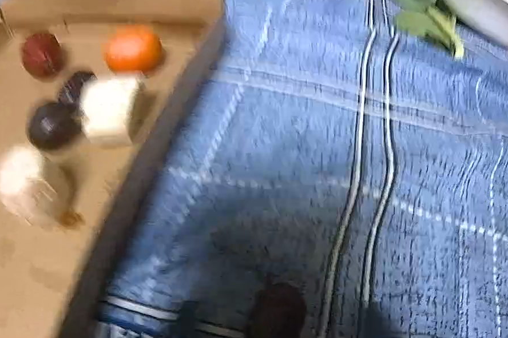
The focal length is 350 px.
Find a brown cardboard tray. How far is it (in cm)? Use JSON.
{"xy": [173, 101], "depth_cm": 14.0}
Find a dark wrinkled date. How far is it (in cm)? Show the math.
Location: (276, 327)
Edge pixels: (248, 312), (302, 329)
Size in pixels = √((302 - 248)² + (329 - 312)²) = 57 px
Real size ≈ 2.0 cm
Distance from the camera = focal length × real size / size in pixels = 350 × 2.0 / 57 = 12.3 cm
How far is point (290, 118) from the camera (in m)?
0.180
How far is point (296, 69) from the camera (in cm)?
20.1
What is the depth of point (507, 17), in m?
0.224
